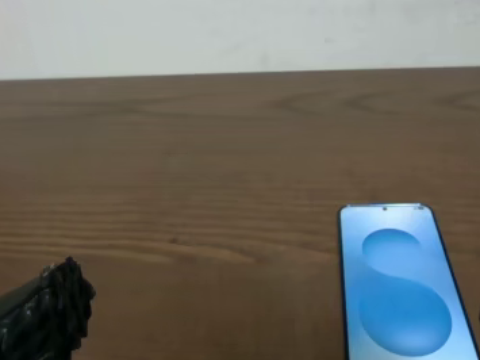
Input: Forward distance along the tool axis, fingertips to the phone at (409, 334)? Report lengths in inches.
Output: 4.3 inches.
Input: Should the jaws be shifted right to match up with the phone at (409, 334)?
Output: Yes.
